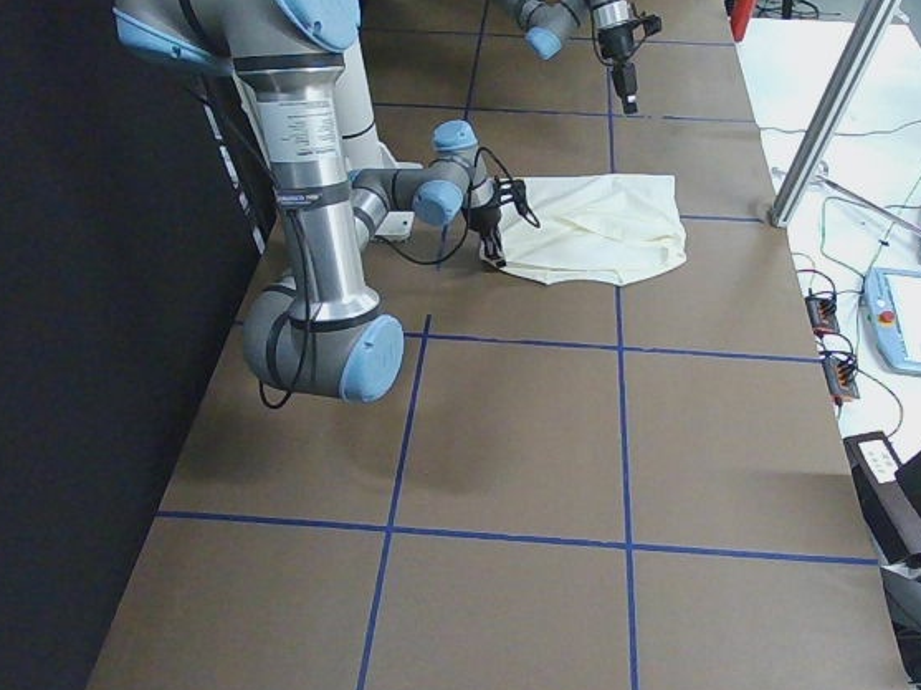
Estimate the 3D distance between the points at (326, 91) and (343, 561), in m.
0.71
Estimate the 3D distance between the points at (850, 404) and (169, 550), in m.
1.32
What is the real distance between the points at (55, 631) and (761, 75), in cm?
228.7
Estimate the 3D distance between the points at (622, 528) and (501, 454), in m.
0.24
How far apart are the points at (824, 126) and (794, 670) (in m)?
1.00
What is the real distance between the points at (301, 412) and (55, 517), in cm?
40.2
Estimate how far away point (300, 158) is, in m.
0.67
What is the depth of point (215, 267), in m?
1.26
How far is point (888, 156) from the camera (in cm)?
177.1
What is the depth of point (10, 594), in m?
0.79
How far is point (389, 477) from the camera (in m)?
1.08
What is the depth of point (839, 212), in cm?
162.8
